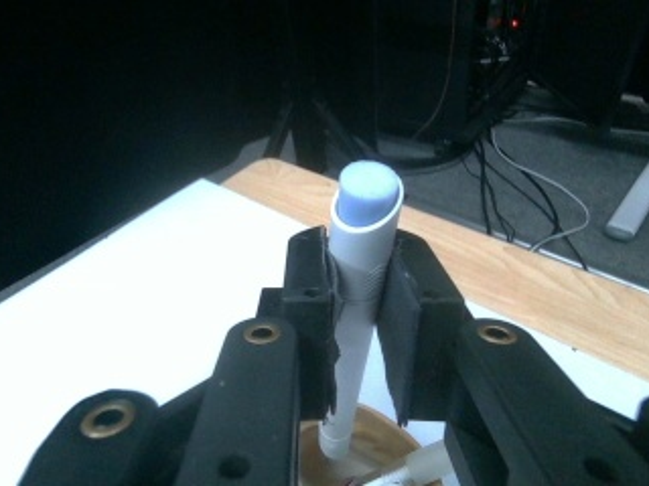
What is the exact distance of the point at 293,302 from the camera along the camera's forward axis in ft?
0.243

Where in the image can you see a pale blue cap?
[368, 191]

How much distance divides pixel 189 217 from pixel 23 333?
0.176 meters

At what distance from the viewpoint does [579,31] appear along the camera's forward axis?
4.815ft

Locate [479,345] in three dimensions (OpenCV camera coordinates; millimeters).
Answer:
(23, 15, 67)

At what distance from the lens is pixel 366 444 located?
0.194 m

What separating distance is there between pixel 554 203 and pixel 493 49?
0.599m

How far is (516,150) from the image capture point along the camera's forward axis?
1.626 metres

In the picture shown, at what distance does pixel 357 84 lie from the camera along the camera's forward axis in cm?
142.6

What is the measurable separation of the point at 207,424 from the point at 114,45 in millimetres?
814

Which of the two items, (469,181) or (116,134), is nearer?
(116,134)

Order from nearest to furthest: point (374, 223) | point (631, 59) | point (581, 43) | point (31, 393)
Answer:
point (374, 223), point (31, 393), point (631, 59), point (581, 43)

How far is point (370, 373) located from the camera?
292mm

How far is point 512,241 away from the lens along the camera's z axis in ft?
4.215

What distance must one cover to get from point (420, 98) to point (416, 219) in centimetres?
116.0

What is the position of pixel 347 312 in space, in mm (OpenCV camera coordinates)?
(5, 16, 99)

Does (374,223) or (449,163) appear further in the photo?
(449,163)

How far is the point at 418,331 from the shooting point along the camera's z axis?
0.245 ft
